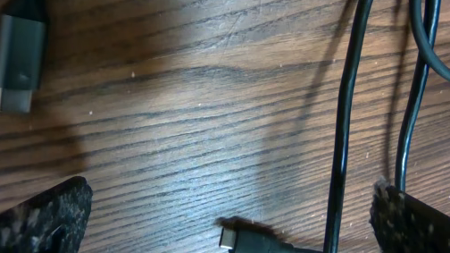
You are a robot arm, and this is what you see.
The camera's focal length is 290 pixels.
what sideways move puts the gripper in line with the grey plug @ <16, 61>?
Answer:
left: 2.4 inches
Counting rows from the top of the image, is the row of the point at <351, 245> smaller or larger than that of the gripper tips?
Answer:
larger
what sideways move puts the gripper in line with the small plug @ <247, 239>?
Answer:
right: 0.3 inches
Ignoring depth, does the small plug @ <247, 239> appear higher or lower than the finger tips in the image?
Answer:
lower
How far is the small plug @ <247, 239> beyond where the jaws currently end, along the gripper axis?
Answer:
0.7 inches
